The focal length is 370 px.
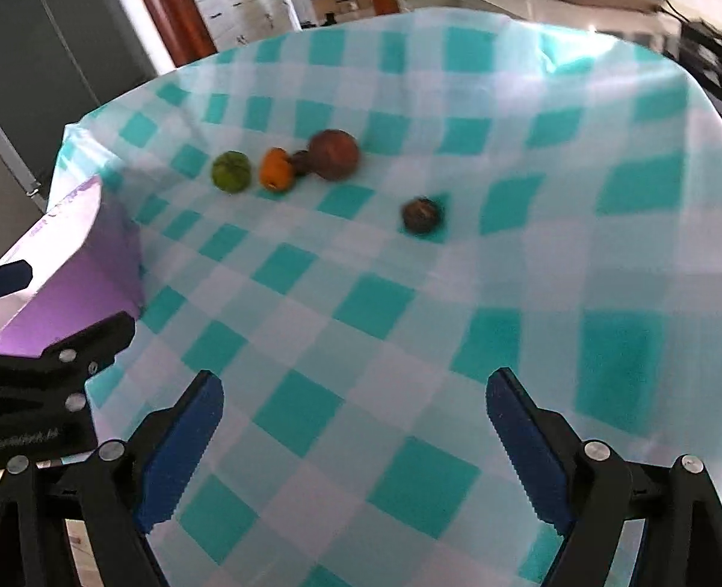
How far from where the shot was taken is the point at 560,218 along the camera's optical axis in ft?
0.680

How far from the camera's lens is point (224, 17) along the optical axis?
1365 mm

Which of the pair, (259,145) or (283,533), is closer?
(283,533)

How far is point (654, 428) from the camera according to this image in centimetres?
11.6

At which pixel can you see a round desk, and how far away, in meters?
(625, 251), 0.156 meters

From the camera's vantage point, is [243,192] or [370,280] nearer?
[370,280]

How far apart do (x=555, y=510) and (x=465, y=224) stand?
10.76 inches

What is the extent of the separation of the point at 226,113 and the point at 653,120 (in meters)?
0.608

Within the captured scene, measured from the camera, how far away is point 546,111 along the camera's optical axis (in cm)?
30.7

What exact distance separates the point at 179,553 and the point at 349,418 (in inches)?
7.27

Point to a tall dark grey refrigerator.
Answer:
(11,52)

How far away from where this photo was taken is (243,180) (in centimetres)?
48.5

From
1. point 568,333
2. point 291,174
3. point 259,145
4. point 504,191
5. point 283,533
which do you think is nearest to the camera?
point 568,333

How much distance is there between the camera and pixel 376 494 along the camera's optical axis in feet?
0.737

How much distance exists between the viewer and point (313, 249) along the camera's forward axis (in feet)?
1.267

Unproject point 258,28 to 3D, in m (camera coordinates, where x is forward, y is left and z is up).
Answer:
(1.816, 0.639, 1.646)

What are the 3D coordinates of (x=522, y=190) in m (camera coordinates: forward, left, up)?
(0.256, -0.123, 0.077)

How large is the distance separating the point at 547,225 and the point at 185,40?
56.74 inches

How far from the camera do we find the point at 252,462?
25.7cm
